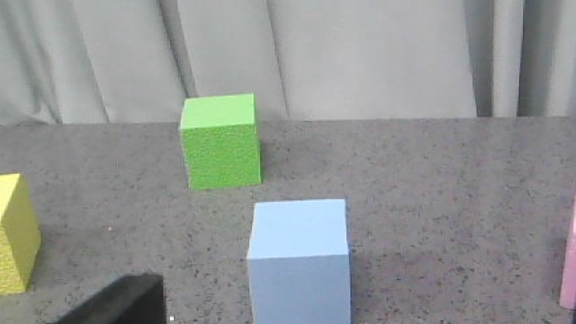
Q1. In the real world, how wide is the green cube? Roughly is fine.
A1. About 61mm

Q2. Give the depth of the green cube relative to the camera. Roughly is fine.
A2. About 532mm

